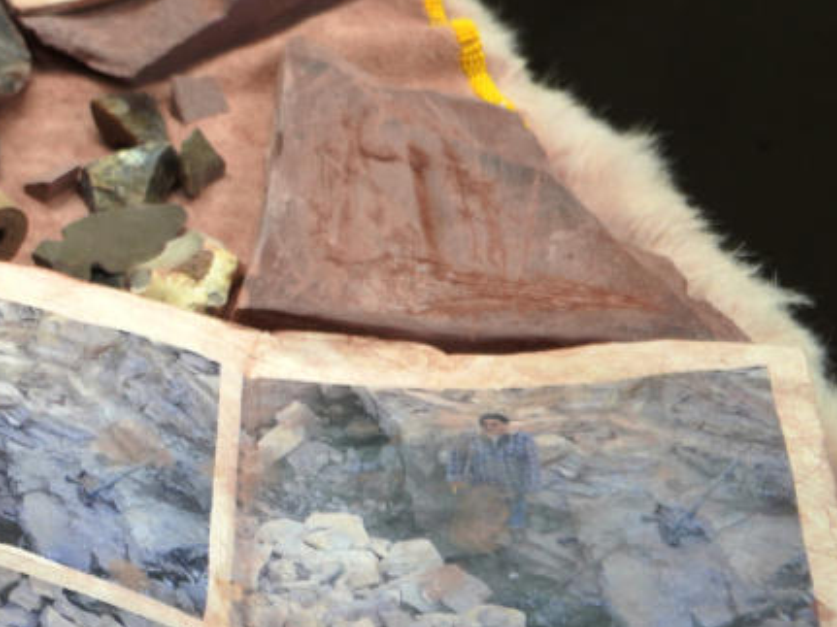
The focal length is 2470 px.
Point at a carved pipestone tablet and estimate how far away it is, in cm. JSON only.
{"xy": [441, 226], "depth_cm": 59.3}
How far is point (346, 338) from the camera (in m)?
0.555
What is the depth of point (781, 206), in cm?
68.2
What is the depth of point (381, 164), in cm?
61.1
